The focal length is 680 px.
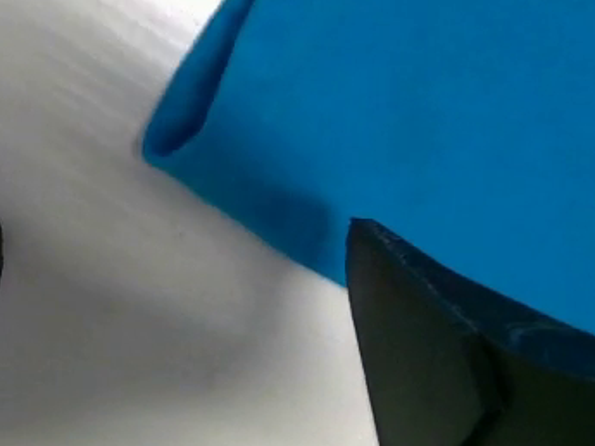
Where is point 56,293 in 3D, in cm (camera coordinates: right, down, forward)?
(-5.6, 1.7, 15.3)

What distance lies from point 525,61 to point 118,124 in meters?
0.096

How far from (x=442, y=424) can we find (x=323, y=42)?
0.083 m

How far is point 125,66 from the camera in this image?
137mm

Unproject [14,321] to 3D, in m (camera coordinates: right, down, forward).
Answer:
(-0.066, 0.023, 0.153)

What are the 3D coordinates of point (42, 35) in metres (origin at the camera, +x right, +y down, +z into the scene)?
(-0.051, -0.038, 0.129)

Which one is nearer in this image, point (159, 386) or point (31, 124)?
point (31, 124)

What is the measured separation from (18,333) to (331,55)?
3.80 inches

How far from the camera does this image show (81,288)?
0.155 metres

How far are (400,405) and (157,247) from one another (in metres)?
0.067

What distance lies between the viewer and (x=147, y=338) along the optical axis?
0.543ft

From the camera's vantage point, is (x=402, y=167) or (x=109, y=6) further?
(x=402, y=167)

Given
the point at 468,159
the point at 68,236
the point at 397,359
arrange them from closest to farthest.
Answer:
1. the point at 397,359
2. the point at 68,236
3. the point at 468,159

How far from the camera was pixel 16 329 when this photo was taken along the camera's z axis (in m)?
0.154

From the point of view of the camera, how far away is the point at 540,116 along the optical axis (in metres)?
0.172

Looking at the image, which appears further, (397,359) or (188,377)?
(188,377)

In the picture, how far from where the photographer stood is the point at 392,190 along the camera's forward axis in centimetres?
16.8

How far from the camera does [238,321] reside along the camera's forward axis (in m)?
0.171

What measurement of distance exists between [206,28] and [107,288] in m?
0.064

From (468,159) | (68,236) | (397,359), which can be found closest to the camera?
(397,359)

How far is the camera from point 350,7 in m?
0.146

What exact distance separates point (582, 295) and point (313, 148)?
92 mm

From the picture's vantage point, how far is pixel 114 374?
0.547 ft
